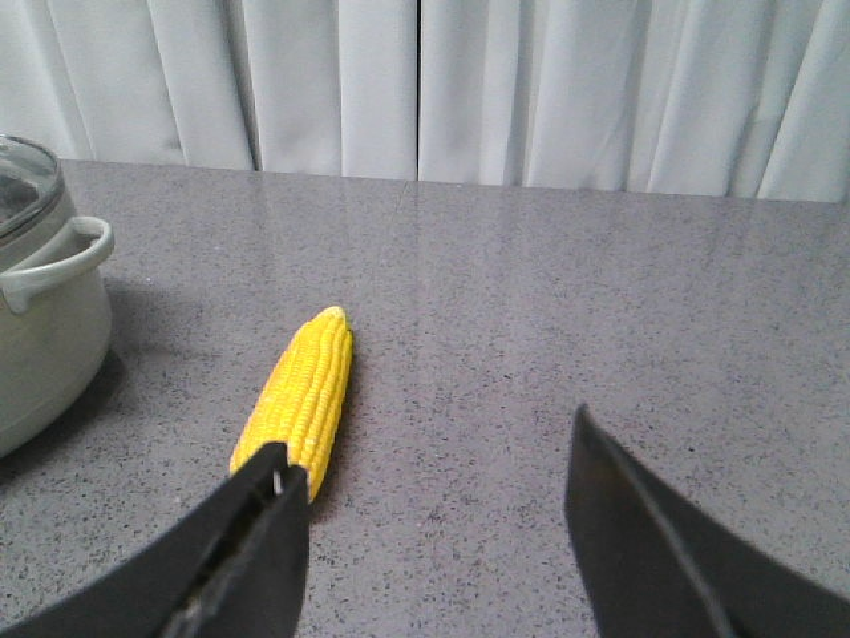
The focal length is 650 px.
**Question:** Could you tell me how far to the left or right the pot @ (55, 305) is from the fingers?
[1] 21.5 centimeters to the left [2] 21.5 centimeters to the right
**Answer:** 1

**Question:** Could you tell me how far to the left or right the lid is from the fingers?
[1] 26.1 centimeters to the right [2] 26.1 centimeters to the left
**Answer:** 2

**Question:** Please estimate how far the pot lies ahead of the gripper tips along its pointing axis.
[1] 6.8 centimeters [2] 25.5 centimeters [3] 49.2 centimeters [4] 13.2 centimeters
**Answer:** 2

**Question:** The lid: still ahead of the fingertips after they advance 80 centimeters in the direction they face?
[1] Yes [2] No
**Answer:** 2

